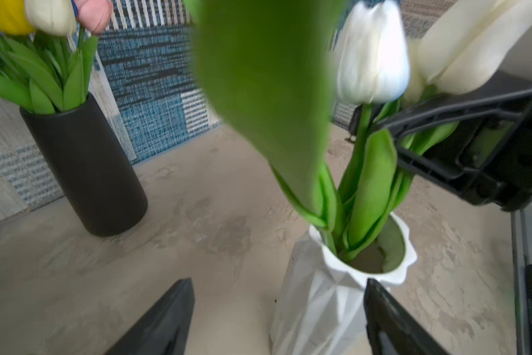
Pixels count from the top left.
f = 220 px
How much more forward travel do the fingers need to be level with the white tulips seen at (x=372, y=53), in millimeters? 40 mm.
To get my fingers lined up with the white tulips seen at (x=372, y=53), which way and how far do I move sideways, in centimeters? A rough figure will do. 4 cm right.
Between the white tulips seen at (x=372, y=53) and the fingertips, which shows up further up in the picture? The white tulips seen at (x=372, y=53).
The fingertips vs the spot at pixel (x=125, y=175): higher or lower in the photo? Lower.
